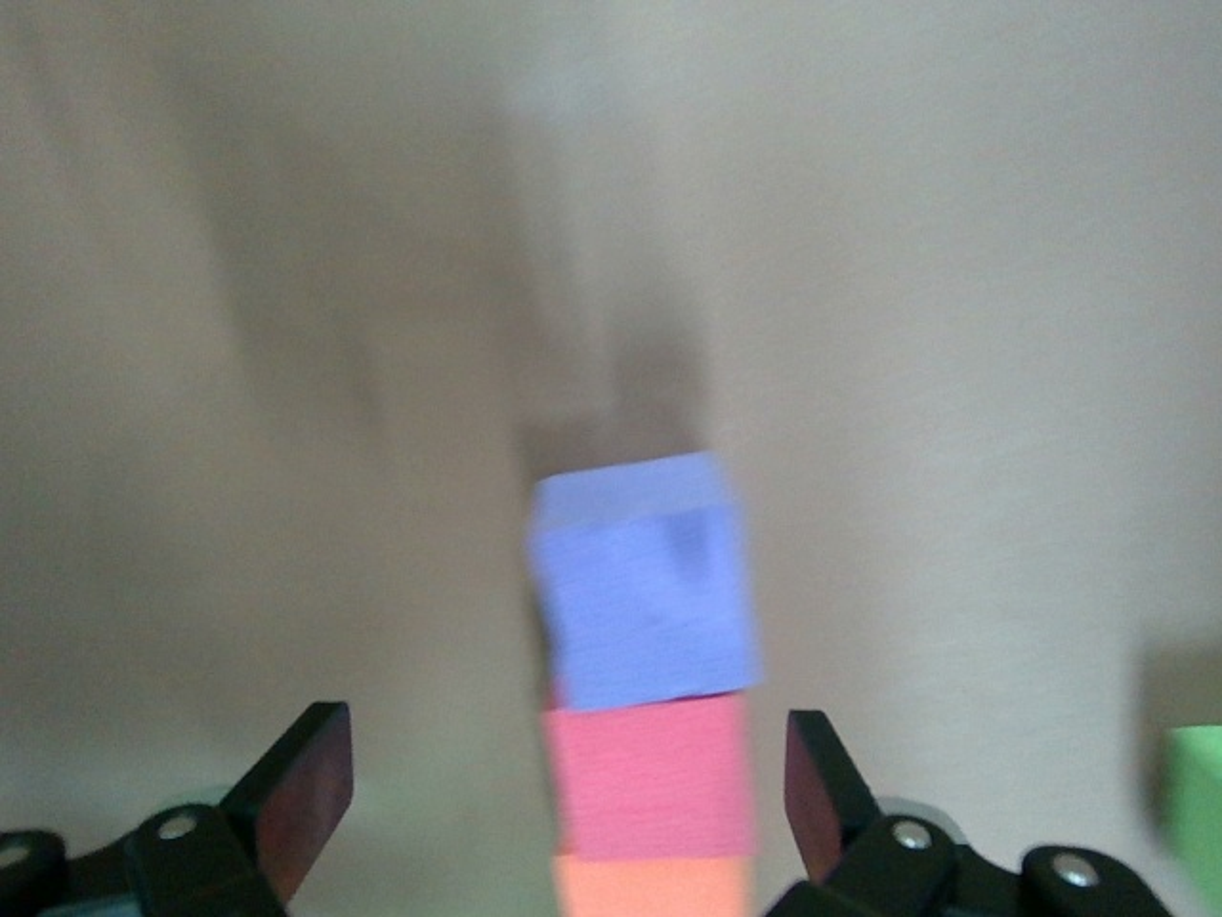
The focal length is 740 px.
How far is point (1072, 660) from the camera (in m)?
0.261
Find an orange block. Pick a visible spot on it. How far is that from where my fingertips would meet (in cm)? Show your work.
Where the fingertips would meet: at (570, 746), depth ~ 16.4 cm
Orange block: at (592, 887), depth ~ 24.5 cm
Ahead = object depth - fingertip depth = 24.5 - 16.4 = 8.1 cm
Right of the fingertips ~ 0.2 cm
Down from the fingertips ~ 7.8 cm
Distance = sqrt(ahead**2 + right**2 + down**2) = sqrt(8.1**2 + 0.2**2 + 7.8**2) = 11.2 cm
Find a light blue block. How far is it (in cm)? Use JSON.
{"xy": [638, 553], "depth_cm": 20.9}
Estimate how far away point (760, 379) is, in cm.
25.4
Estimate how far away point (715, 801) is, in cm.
23.1
